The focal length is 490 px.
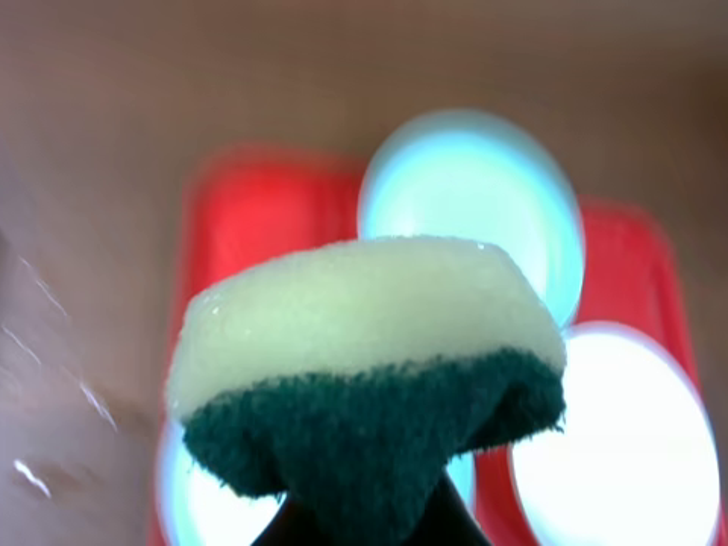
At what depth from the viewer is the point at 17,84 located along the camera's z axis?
0.331 meters

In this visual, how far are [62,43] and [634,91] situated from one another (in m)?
0.526

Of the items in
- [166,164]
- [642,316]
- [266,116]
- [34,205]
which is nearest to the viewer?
[34,205]

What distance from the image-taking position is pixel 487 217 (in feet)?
1.294

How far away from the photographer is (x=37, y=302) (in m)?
0.294

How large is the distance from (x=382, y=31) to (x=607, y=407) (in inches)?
14.52

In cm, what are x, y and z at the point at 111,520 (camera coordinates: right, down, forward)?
(-13.9, 13.6, 27.1)

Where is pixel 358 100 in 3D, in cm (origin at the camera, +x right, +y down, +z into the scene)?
(-0.4, -14.2, 40.6)

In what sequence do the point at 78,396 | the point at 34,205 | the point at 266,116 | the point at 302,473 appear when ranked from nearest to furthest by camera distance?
the point at 302,473 → the point at 78,396 → the point at 34,205 → the point at 266,116

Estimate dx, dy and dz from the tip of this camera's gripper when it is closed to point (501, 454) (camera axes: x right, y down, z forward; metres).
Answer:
(0.096, 0.094, 0.249)

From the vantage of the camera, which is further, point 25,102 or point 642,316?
point 642,316

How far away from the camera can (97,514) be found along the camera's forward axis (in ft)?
0.887

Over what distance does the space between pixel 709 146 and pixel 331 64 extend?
41.9 cm

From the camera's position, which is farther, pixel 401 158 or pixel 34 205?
pixel 401 158

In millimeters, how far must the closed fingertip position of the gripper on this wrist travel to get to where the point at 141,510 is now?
242

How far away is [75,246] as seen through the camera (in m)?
0.310

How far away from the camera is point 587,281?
1.361 ft

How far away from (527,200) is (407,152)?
0.359 ft

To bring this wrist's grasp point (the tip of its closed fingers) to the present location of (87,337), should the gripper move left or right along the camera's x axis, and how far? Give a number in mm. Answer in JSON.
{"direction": "left", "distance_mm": 166}

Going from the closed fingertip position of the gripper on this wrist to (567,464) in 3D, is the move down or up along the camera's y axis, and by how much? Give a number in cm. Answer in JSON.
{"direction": "down", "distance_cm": 10.7}

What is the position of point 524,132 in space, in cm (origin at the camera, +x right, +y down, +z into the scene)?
(14.7, -12.9, 44.8)

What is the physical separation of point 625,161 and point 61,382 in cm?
50.2

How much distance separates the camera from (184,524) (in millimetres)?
275

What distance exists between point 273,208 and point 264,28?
0.533ft

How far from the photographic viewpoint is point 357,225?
366 mm

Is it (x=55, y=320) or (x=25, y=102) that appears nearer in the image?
(x=55, y=320)

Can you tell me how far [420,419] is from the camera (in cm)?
6.2
